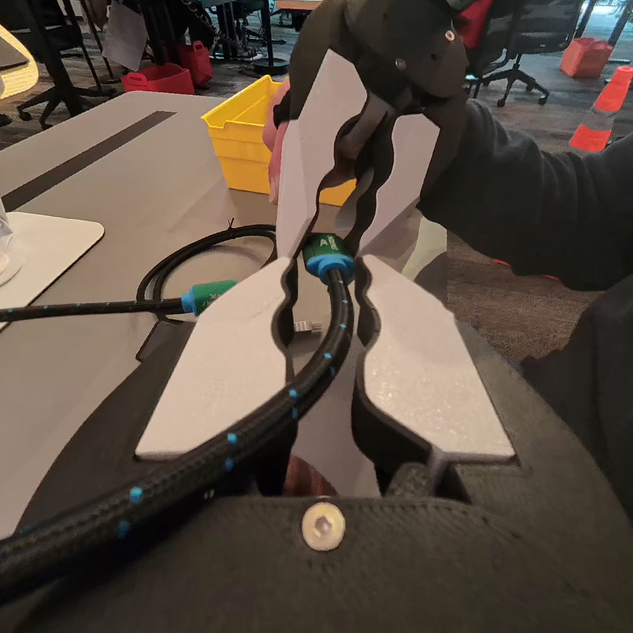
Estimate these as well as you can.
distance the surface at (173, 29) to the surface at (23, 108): 138 cm
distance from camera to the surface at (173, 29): 283 cm
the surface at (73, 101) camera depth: 213 cm
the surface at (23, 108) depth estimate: 250 cm
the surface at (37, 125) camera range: 245 cm
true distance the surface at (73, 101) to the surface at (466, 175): 280 cm
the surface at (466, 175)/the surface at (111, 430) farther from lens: The surface at (466, 175)
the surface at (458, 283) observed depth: 137 cm
